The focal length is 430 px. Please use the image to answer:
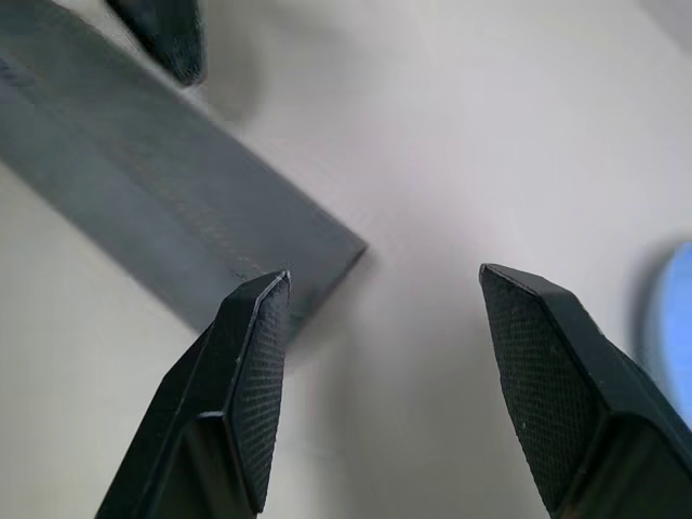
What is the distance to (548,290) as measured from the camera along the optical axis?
7.5 centimetres

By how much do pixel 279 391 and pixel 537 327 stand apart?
5.0 centimetres

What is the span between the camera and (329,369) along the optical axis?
15.0cm

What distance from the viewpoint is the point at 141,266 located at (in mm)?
152

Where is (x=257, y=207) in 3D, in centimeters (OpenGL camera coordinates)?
(-3.1, 1.9, -16.1)

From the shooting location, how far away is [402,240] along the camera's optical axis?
186 mm

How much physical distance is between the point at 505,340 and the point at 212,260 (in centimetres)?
10.4

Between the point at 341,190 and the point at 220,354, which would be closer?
the point at 220,354

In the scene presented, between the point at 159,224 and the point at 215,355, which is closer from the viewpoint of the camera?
the point at 215,355

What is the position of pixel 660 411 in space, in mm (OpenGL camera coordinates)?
(42, -20, -55)

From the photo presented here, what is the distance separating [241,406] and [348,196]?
140 mm

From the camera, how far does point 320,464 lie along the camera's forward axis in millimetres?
132

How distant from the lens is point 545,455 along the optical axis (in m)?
0.069

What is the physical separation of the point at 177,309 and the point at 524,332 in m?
0.115

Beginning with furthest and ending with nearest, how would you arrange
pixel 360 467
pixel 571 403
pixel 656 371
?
pixel 656 371 → pixel 360 467 → pixel 571 403

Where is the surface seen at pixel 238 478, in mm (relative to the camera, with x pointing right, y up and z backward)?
(-15, -33, -63)

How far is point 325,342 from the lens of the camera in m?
0.155

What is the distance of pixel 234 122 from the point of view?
193mm

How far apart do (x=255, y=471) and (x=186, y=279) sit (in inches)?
3.79

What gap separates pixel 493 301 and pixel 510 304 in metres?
0.011

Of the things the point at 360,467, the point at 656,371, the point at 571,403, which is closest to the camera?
the point at 571,403

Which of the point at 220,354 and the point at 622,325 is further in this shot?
the point at 622,325

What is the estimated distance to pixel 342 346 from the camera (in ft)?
0.510
